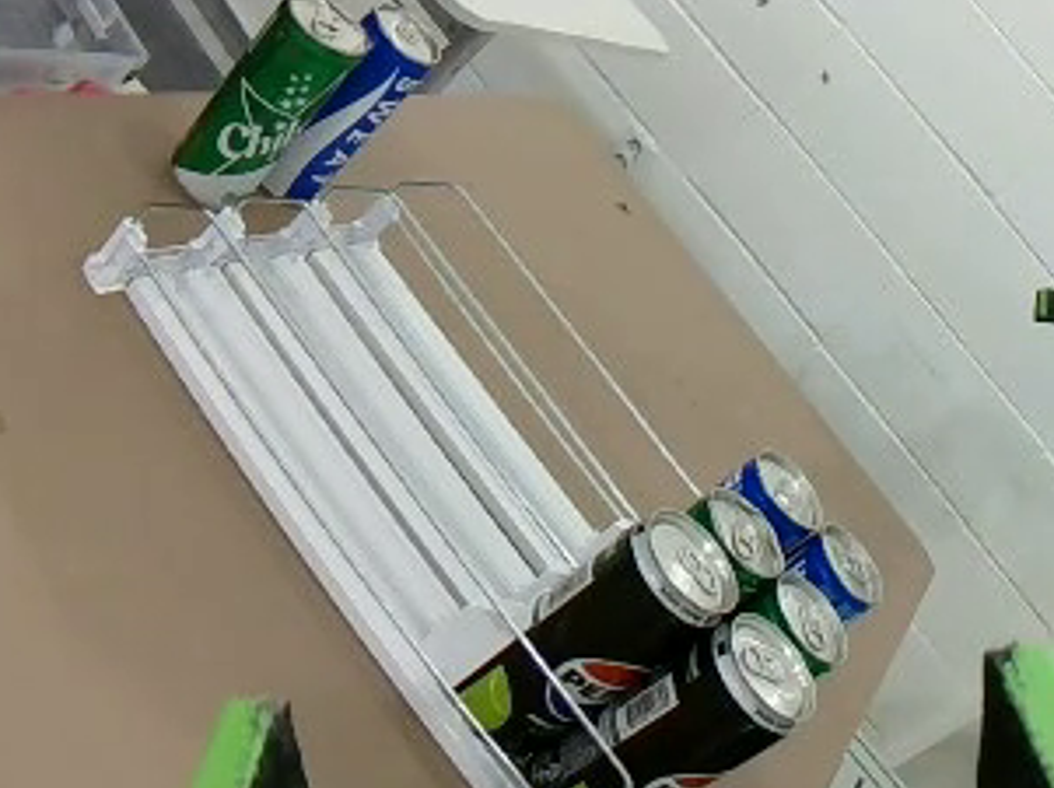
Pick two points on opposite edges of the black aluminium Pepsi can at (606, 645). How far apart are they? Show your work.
Actual size: about 5.6 cm
Endpoints: (559, 585), (639, 687)
Size in pixels = sqrt((639 - 559)^2 + (687 - 585)^2) = 130 px
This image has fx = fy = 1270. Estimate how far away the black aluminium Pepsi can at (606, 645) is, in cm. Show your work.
Depth = focal length * actual size / size in pixels = 1270 * 5.6 / 130 = 54.7 cm
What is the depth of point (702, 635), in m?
0.527
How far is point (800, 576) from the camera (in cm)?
61.4
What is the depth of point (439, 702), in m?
0.566
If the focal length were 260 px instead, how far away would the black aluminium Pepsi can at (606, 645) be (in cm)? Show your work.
Depth = focal length * actual size / size in pixels = 260 * 5.6 / 130 = 11.2 cm
